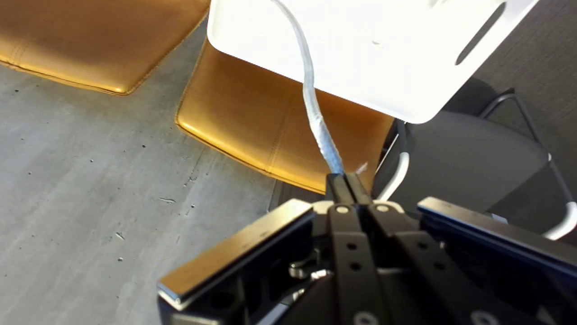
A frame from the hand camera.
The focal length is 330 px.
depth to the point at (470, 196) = 1265 mm.
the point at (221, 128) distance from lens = 542 mm.
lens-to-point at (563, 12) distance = 1225 mm.
